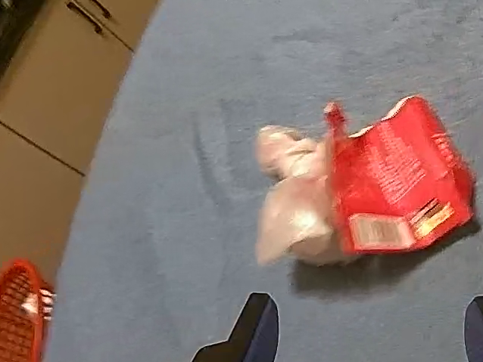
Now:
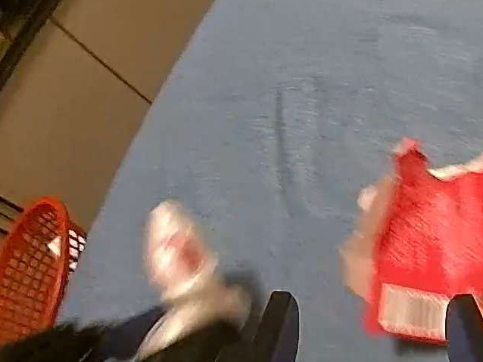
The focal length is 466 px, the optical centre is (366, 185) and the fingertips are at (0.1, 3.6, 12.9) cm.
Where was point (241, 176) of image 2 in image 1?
[176, 191]
